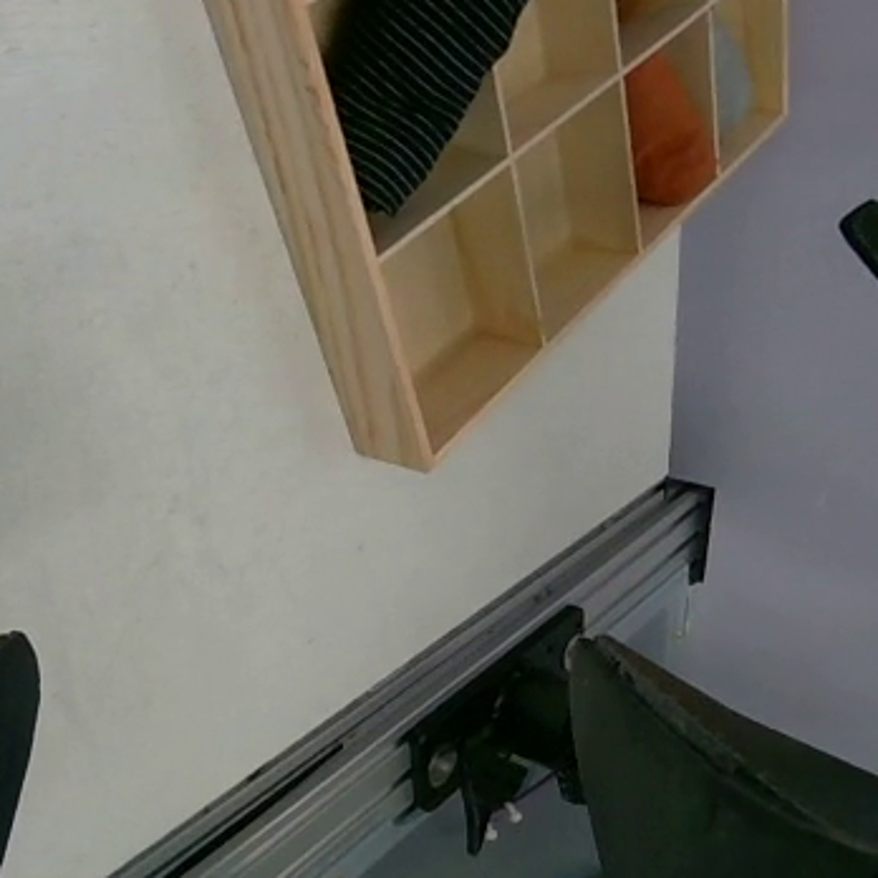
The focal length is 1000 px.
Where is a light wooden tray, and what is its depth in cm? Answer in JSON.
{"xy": [437, 298], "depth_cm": 54.7}
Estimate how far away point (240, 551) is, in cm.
49.0
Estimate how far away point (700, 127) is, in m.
0.62
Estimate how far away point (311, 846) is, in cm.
59.1
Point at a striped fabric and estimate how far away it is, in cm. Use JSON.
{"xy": [432, 21], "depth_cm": 40.7}
